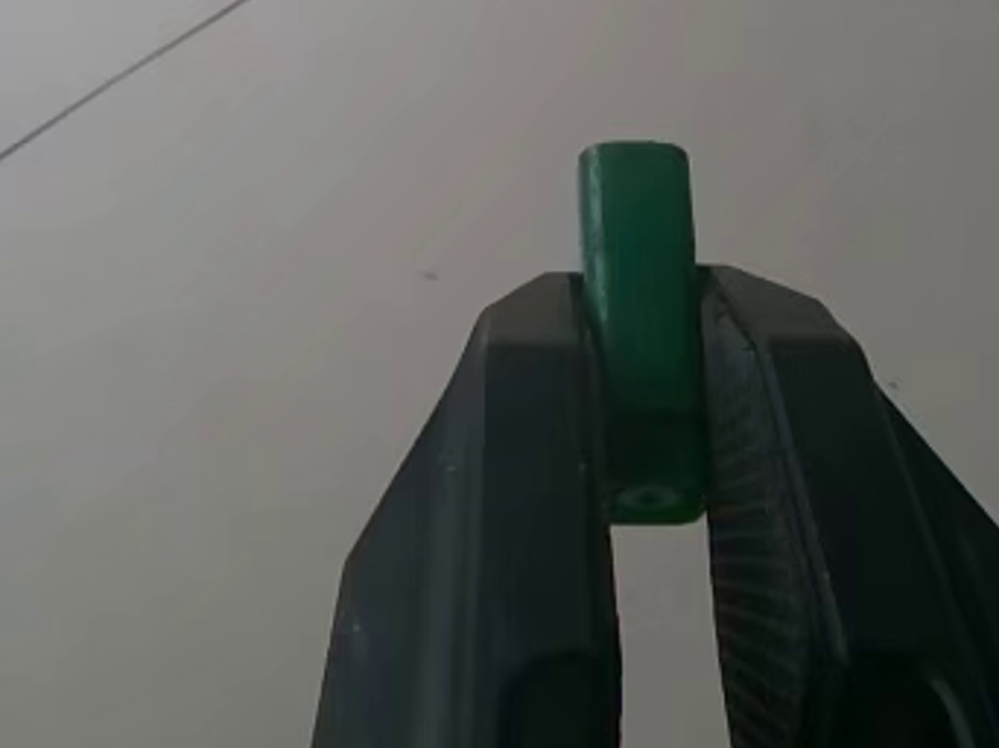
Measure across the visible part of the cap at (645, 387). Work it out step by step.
True size ~ 3.3 cm
Opposite edges: (632, 140), (653, 525)
Size in pixels = sqrt((653 - 632)**2 + (525 - 140)**2) = 386 px
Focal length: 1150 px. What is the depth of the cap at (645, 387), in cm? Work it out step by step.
Depth = focal length * true size / size in pixels = 1150 * 3.3 / 386 = 9.8 cm
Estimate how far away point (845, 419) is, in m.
0.072
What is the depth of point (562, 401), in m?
0.074
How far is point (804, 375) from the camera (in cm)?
7.5
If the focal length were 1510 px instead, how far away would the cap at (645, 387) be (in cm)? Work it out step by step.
Depth = focal length * true size / size in pixels = 1510 * 3.3 / 386 = 12.9 cm
